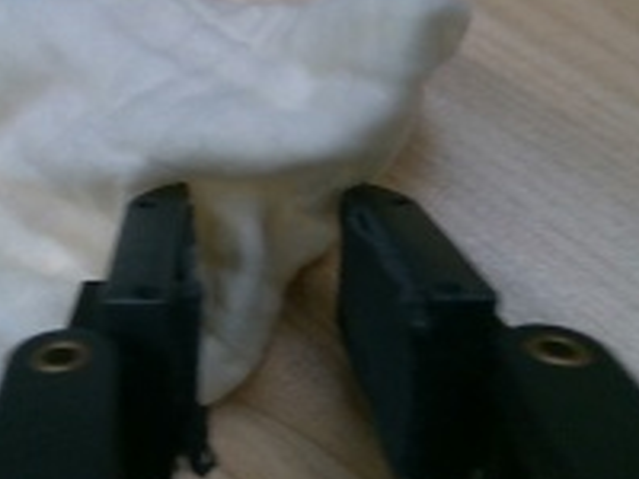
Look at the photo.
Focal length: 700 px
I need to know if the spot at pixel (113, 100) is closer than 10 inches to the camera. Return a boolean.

True

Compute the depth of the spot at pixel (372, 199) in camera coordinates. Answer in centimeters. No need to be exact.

9 centimeters

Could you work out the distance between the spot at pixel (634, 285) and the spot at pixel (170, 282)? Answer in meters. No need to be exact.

0.08 meters

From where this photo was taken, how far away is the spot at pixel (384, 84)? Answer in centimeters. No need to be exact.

10 centimeters

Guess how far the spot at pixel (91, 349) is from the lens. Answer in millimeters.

66 millimeters

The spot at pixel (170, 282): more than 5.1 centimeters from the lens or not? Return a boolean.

True

